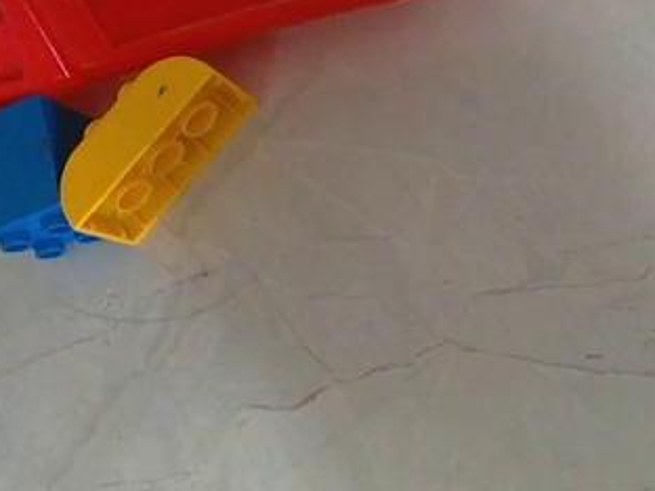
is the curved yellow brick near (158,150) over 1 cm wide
yes
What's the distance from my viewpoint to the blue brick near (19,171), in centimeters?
25.4 cm, roughly.
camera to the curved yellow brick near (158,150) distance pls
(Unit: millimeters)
It's 251 mm away.
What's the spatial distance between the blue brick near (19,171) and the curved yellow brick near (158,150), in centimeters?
Around 4.5 cm.
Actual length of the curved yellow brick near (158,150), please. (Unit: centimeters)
My estimate is 6.4 cm.
